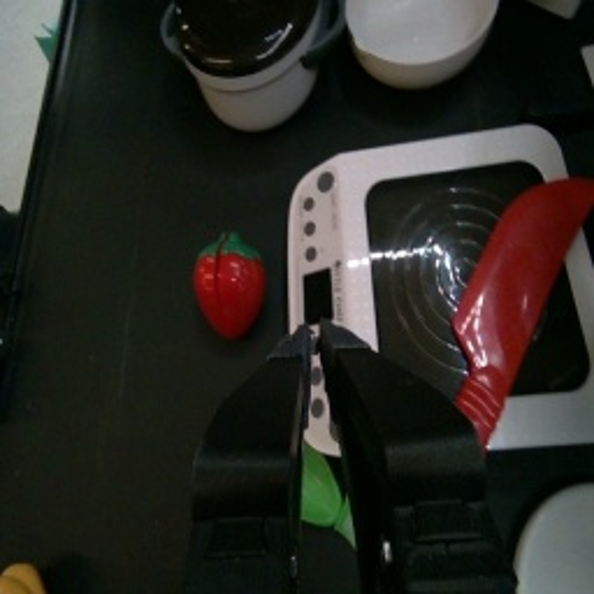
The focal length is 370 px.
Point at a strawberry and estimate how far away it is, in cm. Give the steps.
Location: (228, 284)
Edges: (193, 285), (265, 285)
Apparent size = 265 - 193 = 72 px
Physical size ~ 4.7 cm
Distance = focal length * physical size / apparent size = 370 * 4.7 / 72 = 24.2 cm
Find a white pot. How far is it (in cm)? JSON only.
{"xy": [251, 59], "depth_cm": 26.4}
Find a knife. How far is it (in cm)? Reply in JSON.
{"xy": [523, 279], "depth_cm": 20.9}
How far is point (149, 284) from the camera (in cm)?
28.6
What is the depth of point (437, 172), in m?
0.243
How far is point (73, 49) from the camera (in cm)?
39.3
